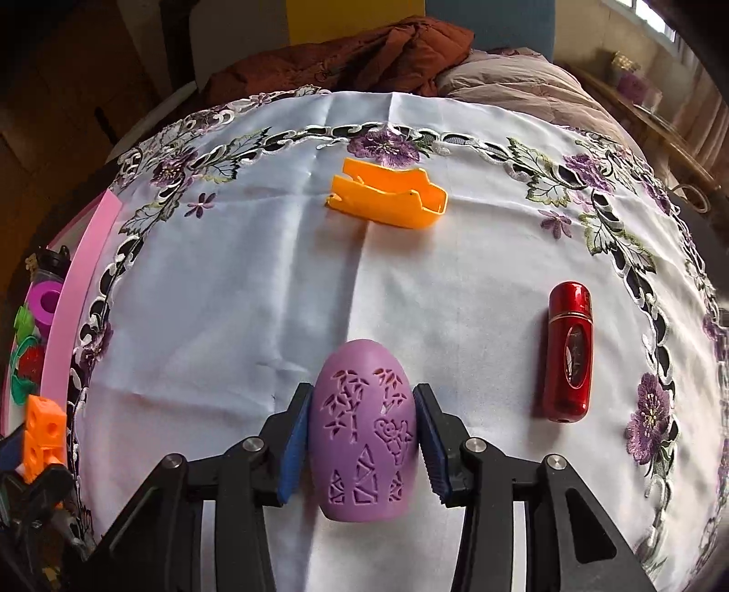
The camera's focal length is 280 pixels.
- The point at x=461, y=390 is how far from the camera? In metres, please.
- 0.120 m
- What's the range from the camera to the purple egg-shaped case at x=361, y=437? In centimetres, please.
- 9.2 cm
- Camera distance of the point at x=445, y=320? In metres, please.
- 0.135 m
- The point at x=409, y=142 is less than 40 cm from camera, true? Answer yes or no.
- Yes
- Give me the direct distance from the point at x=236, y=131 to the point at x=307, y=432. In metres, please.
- 0.303 m
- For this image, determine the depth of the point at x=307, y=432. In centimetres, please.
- 10.1 cm
